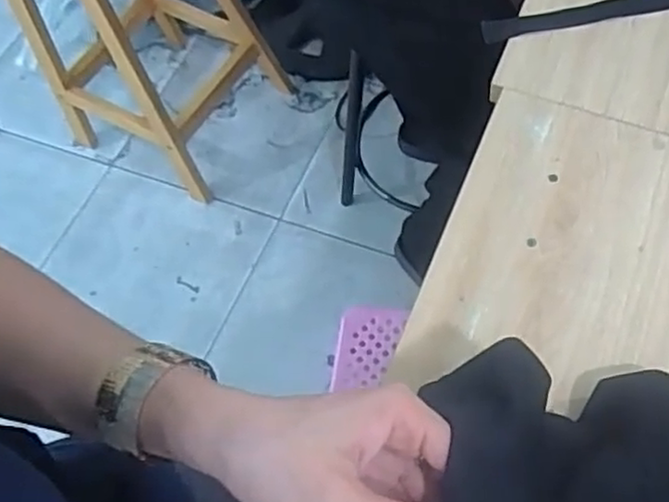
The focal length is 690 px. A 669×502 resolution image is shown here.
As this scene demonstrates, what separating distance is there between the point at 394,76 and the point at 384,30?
8.8 centimetres

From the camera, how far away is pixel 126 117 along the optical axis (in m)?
1.409

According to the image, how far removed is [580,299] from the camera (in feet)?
1.699

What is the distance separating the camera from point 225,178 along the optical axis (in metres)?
1.550

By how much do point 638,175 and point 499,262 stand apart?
15.1 cm

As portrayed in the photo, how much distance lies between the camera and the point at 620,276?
52.1 centimetres

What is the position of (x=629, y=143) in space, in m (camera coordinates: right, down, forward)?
(0.267, -0.097, 0.577)

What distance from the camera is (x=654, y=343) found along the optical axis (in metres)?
0.497

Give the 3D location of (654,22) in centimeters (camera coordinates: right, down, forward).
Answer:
(31.8, -22.7, 62.9)

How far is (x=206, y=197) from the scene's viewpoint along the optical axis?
149.6 cm

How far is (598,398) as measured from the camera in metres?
0.461

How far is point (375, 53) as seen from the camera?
0.928 m

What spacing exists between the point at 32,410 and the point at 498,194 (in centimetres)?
36.7

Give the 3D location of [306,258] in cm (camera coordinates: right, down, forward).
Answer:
(-4.1, 1.4, 144.3)

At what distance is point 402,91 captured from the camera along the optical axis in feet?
3.166
